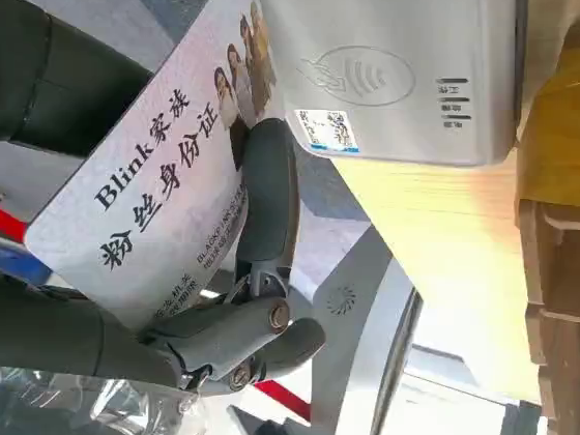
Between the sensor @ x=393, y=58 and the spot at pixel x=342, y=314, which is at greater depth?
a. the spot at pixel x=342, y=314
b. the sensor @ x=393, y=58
a
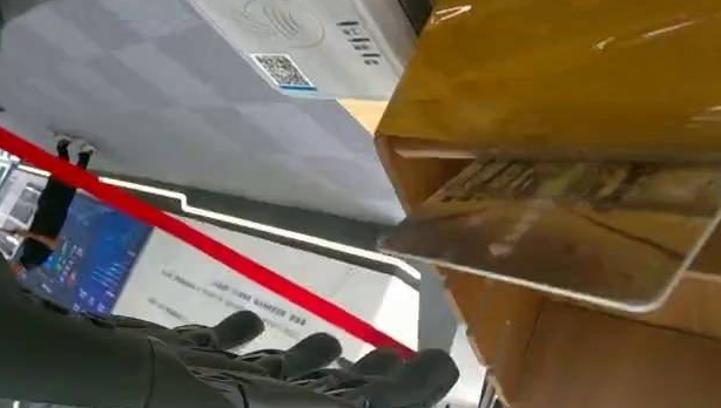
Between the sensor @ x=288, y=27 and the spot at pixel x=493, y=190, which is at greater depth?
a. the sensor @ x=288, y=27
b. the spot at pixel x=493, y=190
a
